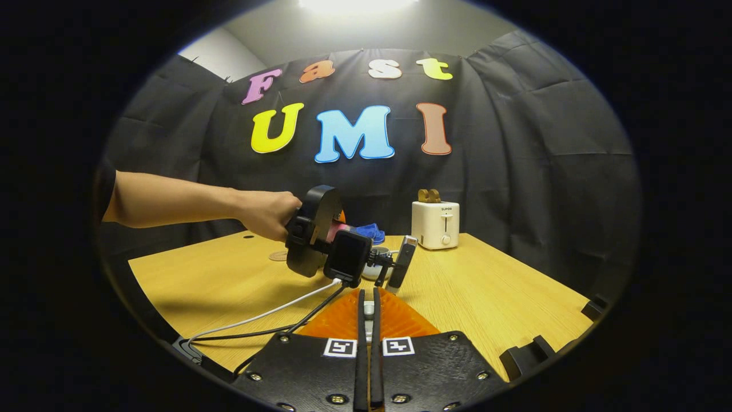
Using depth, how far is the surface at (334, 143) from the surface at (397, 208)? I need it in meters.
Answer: about 0.424 m
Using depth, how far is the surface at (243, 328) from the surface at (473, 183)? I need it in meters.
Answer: about 0.933 m
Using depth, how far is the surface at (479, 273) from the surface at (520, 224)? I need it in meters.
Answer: about 0.433 m
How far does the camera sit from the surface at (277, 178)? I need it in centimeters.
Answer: about 77.4 cm
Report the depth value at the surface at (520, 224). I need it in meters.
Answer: about 0.546 m
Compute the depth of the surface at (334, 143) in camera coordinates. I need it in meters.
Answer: about 0.754 m
